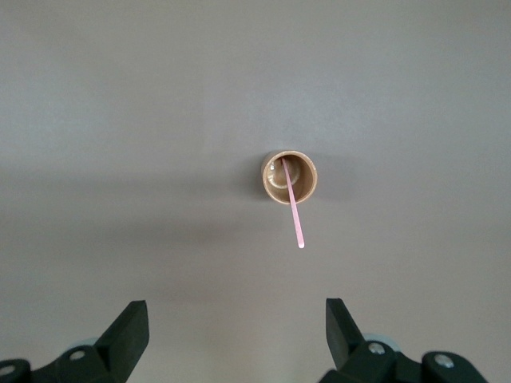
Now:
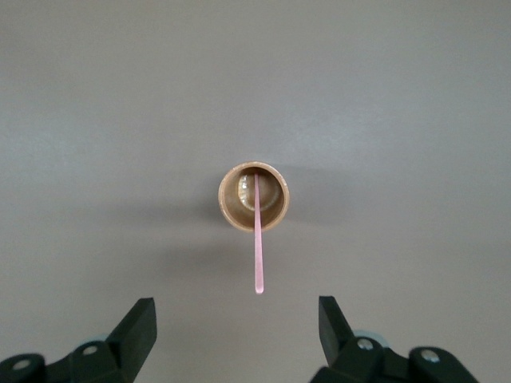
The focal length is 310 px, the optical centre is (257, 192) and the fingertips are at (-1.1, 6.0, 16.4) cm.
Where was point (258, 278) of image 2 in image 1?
[299, 238]
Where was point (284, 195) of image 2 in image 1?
[313, 177]
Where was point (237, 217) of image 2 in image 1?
[275, 193]
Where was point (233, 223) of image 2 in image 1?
[273, 197]
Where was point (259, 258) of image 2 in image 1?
[298, 223]
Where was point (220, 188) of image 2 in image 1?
[265, 170]
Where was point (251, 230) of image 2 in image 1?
[287, 203]
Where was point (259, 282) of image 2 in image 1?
[300, 240]
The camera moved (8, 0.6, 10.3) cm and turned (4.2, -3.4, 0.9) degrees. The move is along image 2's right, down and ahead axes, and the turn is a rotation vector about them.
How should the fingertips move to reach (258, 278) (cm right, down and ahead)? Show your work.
Match in image 1: (299, 238)
Lens distortion: small
Without the rotation = (299, 238) rotated by (-4.2, 3.4, -0.9) degrees = (320, 261)
Shift in x = 320 - 258 = 62 px
Pixels from centre = 320 - 257 = 63 px
Depth = (focal length * move right - pixels from centre * move ahead) / shift = (310 * 8 - 63 * 10.3) / 62 = (2480 - 648.9) / 62 = 1831.1 / 62 = 29.5 cm
Right of the camera = (x - centre x) * depth / focal length = (258 - 257) * 29.5 / 310 = 0.1 cm
Down from the camera = (y - centre y) * depth / focal length = (278 - 192) * 29.5 / 310 = 8.2 cm
Offset = (right, down, depth) - fingertips = (0.1, 8.2, 29.5) - (-1.1, 6.0, 16.4) = (1.2, 2.2, 13.1) cm
Between the fingers? no
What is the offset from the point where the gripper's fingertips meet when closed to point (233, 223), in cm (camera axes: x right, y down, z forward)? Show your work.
Match in image 1: (273, 197)
Lens distortion: small
Without the rotation = (273, 197) rotated by (-4.2, 3.4, -0.9) degrees = (292, 219)
Shift in x = 292 - 233 = 59 px
Pixels from centre = 292 - 257 = 35 px
Depth = (focal length * move right - pixels from centre * move ahead) / shift = (310 * 8 - 35 * 10.3) / 59 = (2480 - 360.5) / 59 = 2119.5 / 59 = 35.9 cm
Right of the camera = (x - centre x) * depth / focal length = (233 - 257) * 35.9 / 310 = -2.8 cm
Down from the camera = (y - centre y) * depth / focal length = (223 - 192) * 35.9 / 310 = 3.6 cm
Offset = (right, down, depth) - fingertips = (-2.8, 3.6, 35.9) - (-1.1, 6.0, 16.4) = (-1.7, -2.4, 19.5) cm
Between the fingers? no
